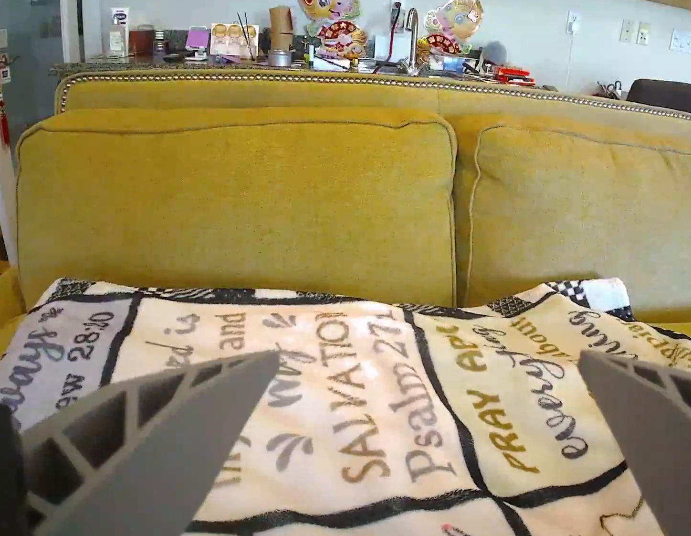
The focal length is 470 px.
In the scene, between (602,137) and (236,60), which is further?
(236,60)

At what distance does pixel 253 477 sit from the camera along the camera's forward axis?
32.9 cm

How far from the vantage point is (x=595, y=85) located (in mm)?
2143

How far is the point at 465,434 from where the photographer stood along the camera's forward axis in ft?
1.23

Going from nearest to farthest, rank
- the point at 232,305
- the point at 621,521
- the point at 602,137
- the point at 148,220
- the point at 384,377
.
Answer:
the point at 621,521, the point at 384,377, the point at 232,305, the point at 148,220, the point at 602,137

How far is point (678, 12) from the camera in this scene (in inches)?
77.31

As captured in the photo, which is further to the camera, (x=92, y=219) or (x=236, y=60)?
(x=236, y=60)

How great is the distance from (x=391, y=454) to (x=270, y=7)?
6.926 feet

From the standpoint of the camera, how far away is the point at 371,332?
1.591 feet

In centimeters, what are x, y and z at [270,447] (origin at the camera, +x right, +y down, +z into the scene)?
(-5.5, 13.0, 34.5)

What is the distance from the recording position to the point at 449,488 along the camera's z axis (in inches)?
12.54

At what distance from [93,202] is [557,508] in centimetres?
64.7

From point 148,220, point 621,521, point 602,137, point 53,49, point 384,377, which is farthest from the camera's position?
point 53,49

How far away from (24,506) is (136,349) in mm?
415

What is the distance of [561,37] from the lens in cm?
204.8

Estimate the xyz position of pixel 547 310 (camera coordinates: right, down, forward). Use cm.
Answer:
(25.0, 5.7, 55.3)

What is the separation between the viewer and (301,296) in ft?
1.83

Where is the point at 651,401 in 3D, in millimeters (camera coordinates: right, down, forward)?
(55, 25, 76)

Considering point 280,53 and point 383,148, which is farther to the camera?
point 280,53

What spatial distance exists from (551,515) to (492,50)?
7.052 ft

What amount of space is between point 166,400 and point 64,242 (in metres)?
0.67

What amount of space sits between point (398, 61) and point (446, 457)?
1989 millimetres

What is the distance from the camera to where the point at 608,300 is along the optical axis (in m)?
0.60
